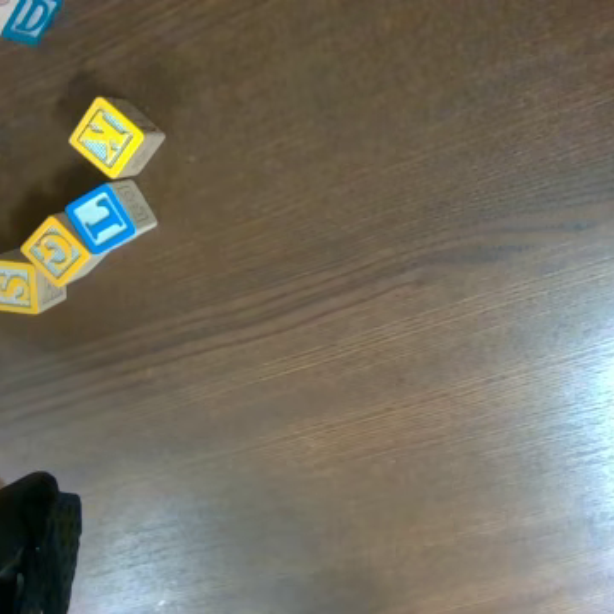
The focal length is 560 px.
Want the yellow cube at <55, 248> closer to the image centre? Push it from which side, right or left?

Left

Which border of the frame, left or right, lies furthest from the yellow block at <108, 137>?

Right

